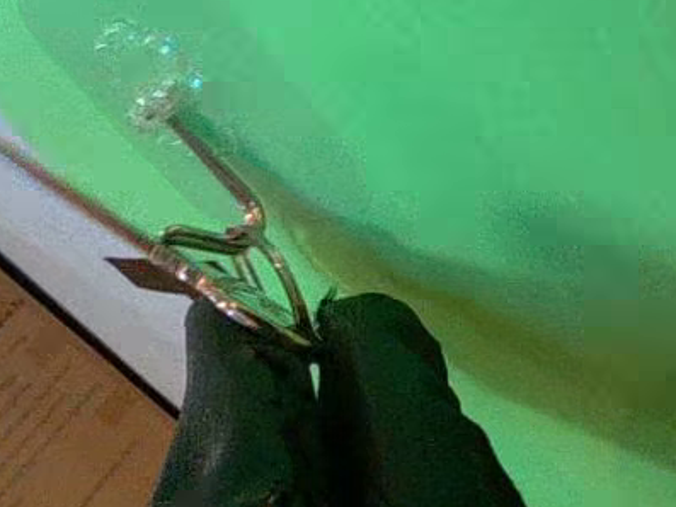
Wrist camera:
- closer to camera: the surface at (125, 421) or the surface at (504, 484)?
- the surface at (504, 484)
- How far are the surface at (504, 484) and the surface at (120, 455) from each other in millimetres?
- approx. 524 millimeters
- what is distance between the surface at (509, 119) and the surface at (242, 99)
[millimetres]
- approx. 38 millimeters
